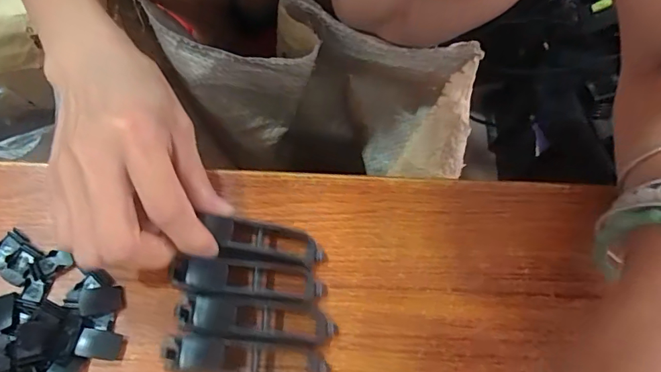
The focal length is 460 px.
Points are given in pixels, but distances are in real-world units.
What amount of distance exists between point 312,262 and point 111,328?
10.5cm

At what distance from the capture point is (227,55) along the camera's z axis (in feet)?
1.057

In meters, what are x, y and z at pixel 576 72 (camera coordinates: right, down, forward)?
(0.316, -0.151, 0.644)

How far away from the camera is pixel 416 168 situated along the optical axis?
33.8cm

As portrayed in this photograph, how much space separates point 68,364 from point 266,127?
269mm

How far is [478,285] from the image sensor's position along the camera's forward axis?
10.14 inches

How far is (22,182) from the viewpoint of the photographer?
23.5 centimetres

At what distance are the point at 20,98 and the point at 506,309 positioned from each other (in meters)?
0.801

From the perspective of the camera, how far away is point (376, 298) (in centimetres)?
24.6

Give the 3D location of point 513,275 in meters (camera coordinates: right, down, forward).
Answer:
(0.094, 0.046, 0.262)

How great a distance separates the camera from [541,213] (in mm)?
276

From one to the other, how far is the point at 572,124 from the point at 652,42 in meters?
0.407

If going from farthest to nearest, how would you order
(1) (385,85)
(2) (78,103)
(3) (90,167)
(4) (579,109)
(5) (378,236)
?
(4) (579,109) > (1) (385,85) > (5) (378,236) > (2) (78,103) > (3) (90,167)

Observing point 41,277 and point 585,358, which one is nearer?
point 585,358

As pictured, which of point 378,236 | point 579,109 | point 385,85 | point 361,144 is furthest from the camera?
point 579,109

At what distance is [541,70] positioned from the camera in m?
0.697

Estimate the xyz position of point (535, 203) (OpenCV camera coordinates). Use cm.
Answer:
(11.2, 0.9, 27.8)

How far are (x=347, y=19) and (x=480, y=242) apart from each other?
0.596 ft

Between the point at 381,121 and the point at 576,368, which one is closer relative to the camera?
the point at 576,368

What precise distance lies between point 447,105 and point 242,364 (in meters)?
0.222

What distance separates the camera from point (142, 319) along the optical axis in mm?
221

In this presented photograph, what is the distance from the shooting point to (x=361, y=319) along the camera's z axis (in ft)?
0.785

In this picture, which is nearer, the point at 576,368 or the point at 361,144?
the point at 576,368
